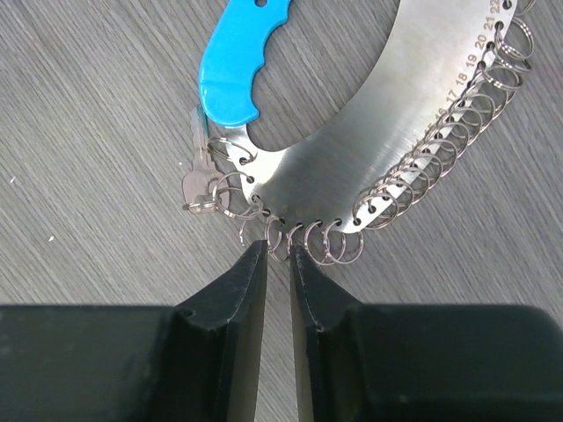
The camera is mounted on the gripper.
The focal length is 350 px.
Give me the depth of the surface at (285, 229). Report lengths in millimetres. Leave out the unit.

178

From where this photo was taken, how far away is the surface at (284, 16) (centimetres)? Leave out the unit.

16.0

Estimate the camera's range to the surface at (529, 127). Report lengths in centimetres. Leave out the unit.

17.4

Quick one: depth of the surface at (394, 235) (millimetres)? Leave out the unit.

180

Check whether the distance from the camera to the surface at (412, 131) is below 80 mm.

nope

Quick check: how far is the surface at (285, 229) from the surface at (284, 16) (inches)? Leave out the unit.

4.0

